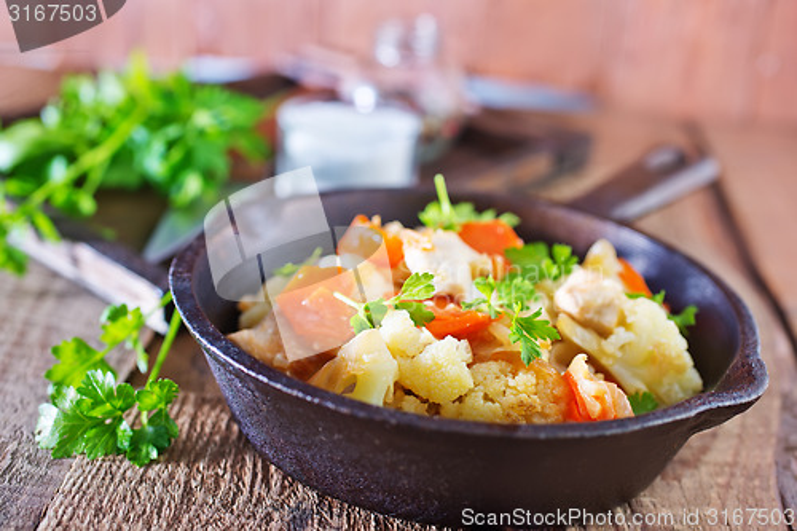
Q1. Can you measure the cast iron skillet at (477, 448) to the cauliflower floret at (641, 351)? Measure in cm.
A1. 7.9 centimeters

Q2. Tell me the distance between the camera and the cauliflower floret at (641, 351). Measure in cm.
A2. 37.6 centimeters

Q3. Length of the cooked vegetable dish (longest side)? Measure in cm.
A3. 13.3 centimeters

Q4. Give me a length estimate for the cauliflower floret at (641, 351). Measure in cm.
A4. 4.7 centimeters

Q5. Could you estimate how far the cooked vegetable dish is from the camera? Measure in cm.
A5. 36.6 centimeters

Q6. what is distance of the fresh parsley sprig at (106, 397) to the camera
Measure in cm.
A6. 36.6 centimeters

